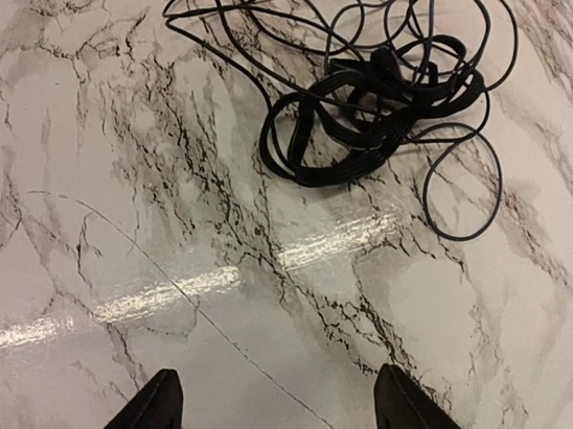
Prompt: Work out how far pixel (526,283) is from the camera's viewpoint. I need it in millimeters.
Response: Approx. 156 mm

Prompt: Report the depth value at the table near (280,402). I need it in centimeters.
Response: Approx. 13.9 cm

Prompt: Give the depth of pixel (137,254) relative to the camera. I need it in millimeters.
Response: Approx. 145 mm

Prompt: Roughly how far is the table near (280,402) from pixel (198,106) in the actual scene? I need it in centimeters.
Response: Approx. 13.6 cm

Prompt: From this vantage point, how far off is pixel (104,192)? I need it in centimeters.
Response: Approx. 14.7 cm

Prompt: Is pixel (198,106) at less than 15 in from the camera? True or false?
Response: True

